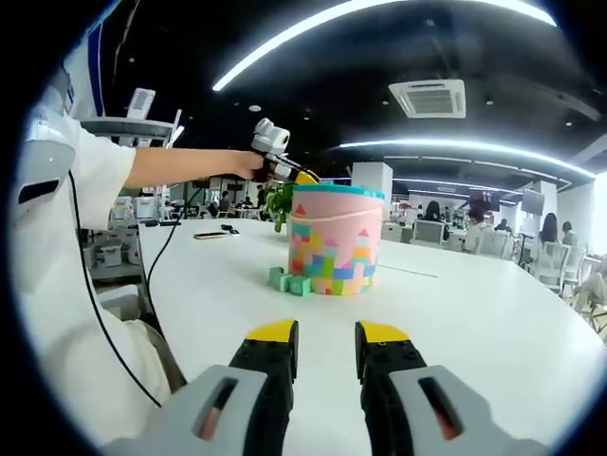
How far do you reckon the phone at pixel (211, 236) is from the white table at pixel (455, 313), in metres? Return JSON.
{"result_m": 0.93}
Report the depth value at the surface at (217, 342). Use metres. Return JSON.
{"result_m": 0.19}
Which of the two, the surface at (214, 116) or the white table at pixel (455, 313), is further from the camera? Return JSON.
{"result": "surface at (214, 116)"}
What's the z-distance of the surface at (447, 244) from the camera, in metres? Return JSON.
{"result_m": 2.44}
